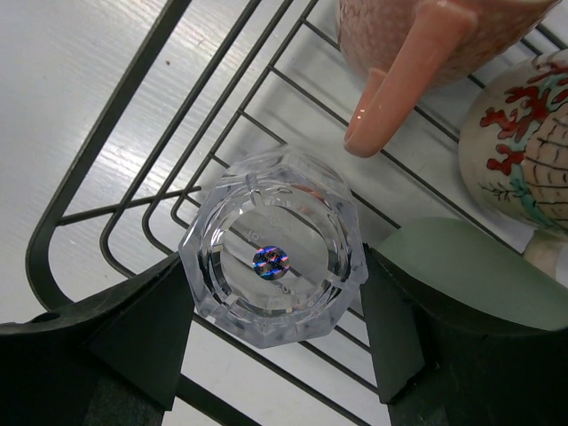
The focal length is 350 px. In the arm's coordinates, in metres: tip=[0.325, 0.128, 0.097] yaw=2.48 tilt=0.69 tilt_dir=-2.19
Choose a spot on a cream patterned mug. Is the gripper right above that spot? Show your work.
Cream patterned mug: pixel (524, 151)
Going straight down, the gripper lands at: (278, 254)
Error right in the image: about 0.100 m
Error up in the image: about 0.044 m
Image right, in the arm's axes = (cos(yaw), sin(yaw)) = (cos(2.48), sin(2.48)) = (-0.789, 0.614)
Image up, in the arm's axes = (-sin(yaw), cos(yaw)) = (-0.614, -0.789)
Move = error right * image right + error up * image up = 0.100 * (-0.789, 0.614) + 0.044 * (-0.614, -0.789) = (-0.106, 0.027) m
Goal = tip + move = (0.325, 0.128) + (-0.106, 0.027) = (0.219, 0.155) m
Length of the move = sqrt((-0.106)^2 + 0.027^2) = 0.109 m
Lined up (within 0.02 m)? 0.109 >= 0.02, so no
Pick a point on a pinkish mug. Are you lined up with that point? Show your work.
Pinkish mug: pixel (417, 27)
Going straight down, the gripper lands at: (278, 254)
Error right in the image: about 0.047 m
Error up in the image: about 0.082 m
Image right, in the arm's axes = (cos(yaw), sin(yaw)) = (cos(2.48), sin(2.48)) = (-0.789, 0.614)
Image up, in the arm's axes = (-sin(yaw), cos(yaw)) = (-0.614, -0.789)
Move = error right * image right + error up * image up = 0.047 * (-0.789, 0.614) + 0.082 * (-0.614, -0.789) = (-0.087, -0.036) m
Goal = tip + move = (0.325, 0.128) + (-0.087, -0.036) = (0.238, 0.092) m
Length of the move = sqrt((-0.087)^2 + (-0.036)^2) = 0.094 m
Lined up (within 0.02 m)? 0.094 >= 0.02, so no
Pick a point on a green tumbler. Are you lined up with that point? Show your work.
Green tumbler: pixel (470, 267)
Going straight down, the gripper lands at: (278, 254)
Error right in the image: about 0.083 m
Error up in the image: about -0.005 m
Image right, in the arm's axes = (cos(yaw), sin(yaw)) = (cos(2.48), sin(2.48)) = (-0.789, 0.614)
Image up, in the arm's axes = (-sin(yaw), cos(yaw)) = (-0.614, -0.789)
Move = error right * image right + error up * image up = 0.083 * (-0.789, 0.614) + (-0.005) * (-0.614, -0.789) = (-0.062, 0.055) m
Goal = tip + move = (0.325, 0.128) + (-0.062, 0.055) = (0.263, 0.183) m
Length of the move = sqrt((-0.062)^2 + 0.055^2) = 0.083 m
Lined up (within 0.02 m)? 0.083 >= 0.02, so no
